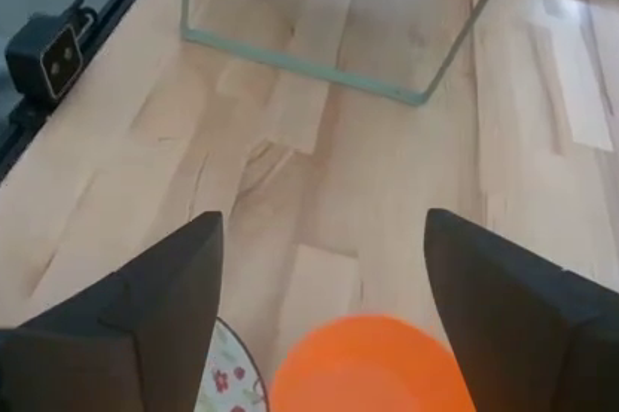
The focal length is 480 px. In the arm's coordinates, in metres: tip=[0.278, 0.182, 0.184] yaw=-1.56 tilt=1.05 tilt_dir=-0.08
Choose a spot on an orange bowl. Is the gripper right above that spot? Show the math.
Orange bowl: pixel (365, 366)
Where the gripper would land: (254, 387)
Gap right in the picture: about 0.069 m
Gap up in the picture: about 0.024 m
Picture right, in the arm's axes = (cos(yaw), sin(yaw)) = (cos(-1.56), sin(-1.56)) = (0.011, -1.000)
Picture up, in the arm's axes = (-sin(yaw), cos(yaw)) = (1.000, 0.011)
Move = gap right * picture right + gap up * picture up = 0.069 * (0.011, -1.000) + 0.024 * (1.000, 0.011) = (0.025, -0.069) m
New position = tip + move = (0.278, 0.182) + (0.025, -0.069) = (0.303, 0.113) m
Length of the move = sqrt(0.025^2 + (-0.069)^2) = 0.073 m
Lined up (within 0.02 m)? 0.073 >= 0.02, so no
